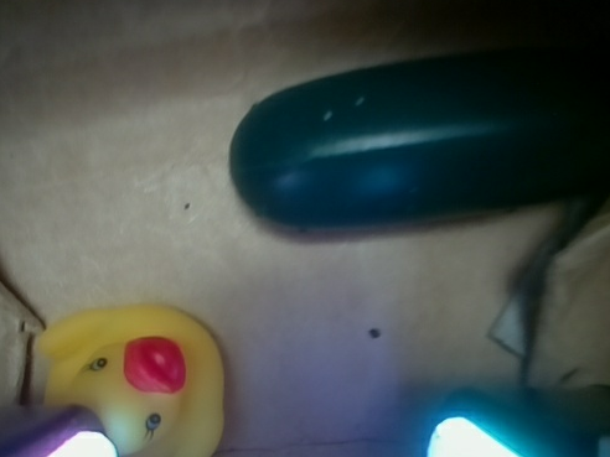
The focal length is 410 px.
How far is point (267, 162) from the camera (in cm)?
6.6
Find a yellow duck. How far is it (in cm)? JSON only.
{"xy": [141, 365], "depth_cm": 7.1}
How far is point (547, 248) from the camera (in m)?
0.08
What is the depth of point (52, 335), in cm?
7.7
